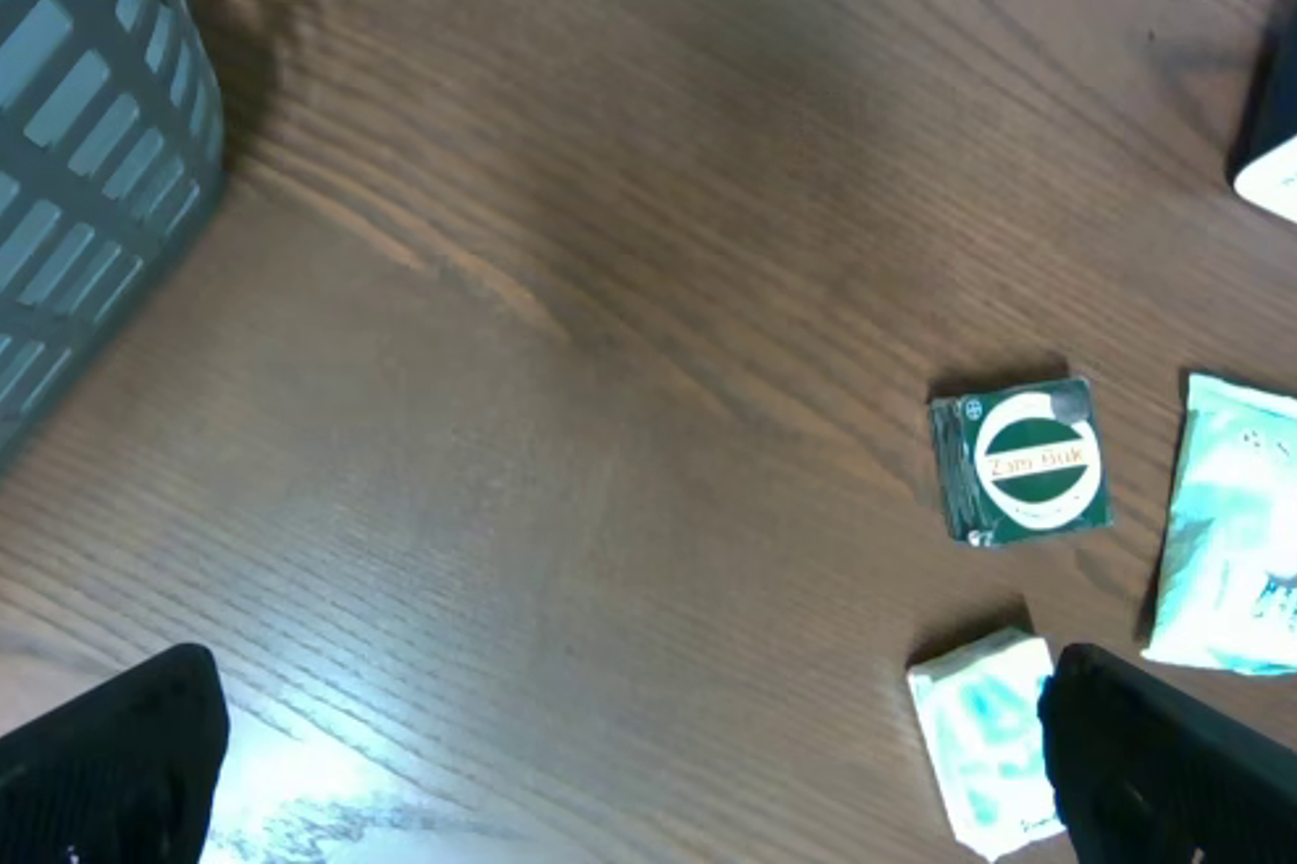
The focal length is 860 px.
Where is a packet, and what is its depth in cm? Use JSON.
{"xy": [1253, 592], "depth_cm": 35.2}
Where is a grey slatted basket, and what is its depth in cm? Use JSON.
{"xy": [3, 103], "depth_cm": 17.4}
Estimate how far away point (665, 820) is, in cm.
33.5
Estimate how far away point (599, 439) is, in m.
0.348
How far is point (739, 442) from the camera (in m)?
0.356
